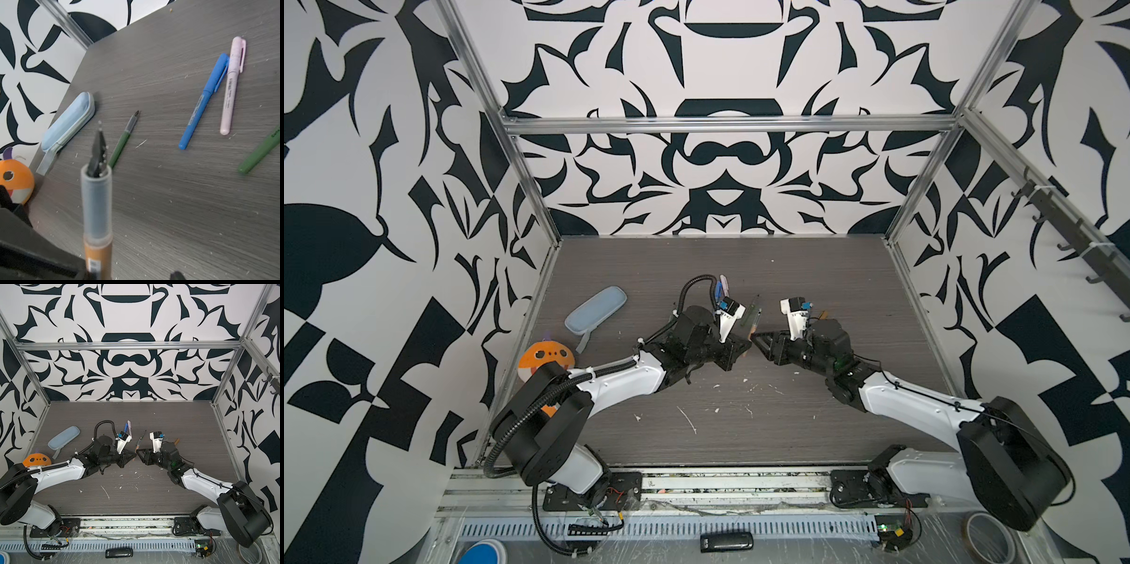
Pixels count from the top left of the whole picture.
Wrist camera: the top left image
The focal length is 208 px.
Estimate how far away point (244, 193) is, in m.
0.208
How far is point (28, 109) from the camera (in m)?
0.678
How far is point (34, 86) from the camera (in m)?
0.679
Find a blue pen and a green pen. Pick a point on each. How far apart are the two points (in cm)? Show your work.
Blue pen: at (202, 103), depth ≈ 28.1 cm
Green pen: at (274, 135), depth ≈ 20.7 cm
Offset across the image ≈ 6.9 cm
Depth offset = 28.1 - 20.7 = 7.4 cm
Straight-line distance = √(offset across the image² + depth offset²) = √(6.9² + 7.4²) = 10.1 cm
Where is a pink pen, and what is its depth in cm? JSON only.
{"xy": [231, 86], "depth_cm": 25.9}
